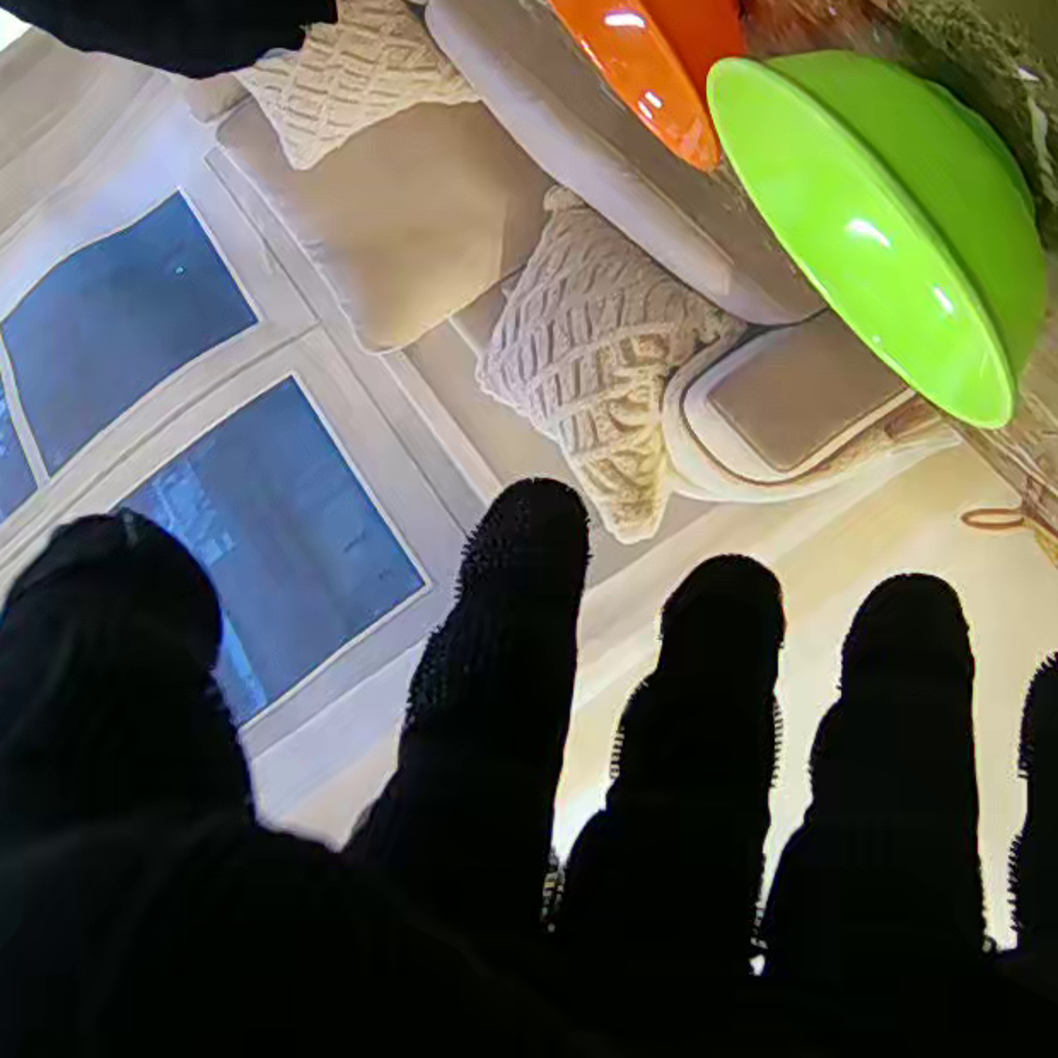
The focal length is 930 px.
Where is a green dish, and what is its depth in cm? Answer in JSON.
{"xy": [884, 181], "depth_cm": 24.5}
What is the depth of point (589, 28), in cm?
42.2
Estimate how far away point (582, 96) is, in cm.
72.4
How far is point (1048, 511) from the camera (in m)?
0.52
